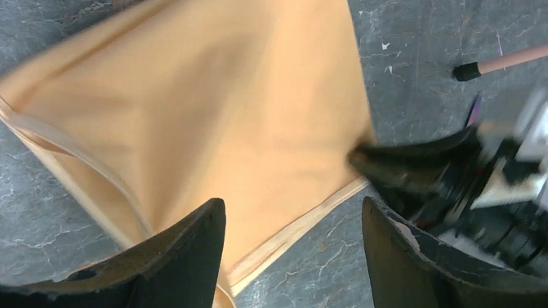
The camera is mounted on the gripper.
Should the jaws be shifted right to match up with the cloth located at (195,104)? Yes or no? No.
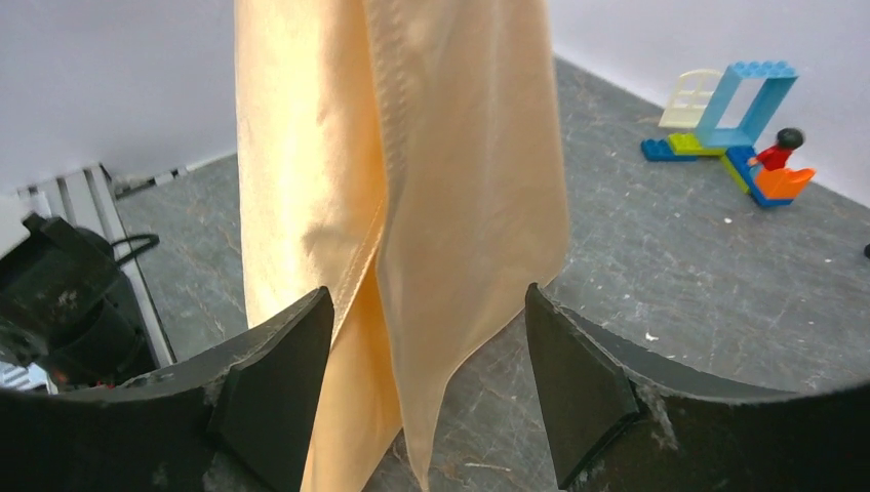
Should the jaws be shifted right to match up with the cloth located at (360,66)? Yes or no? No.
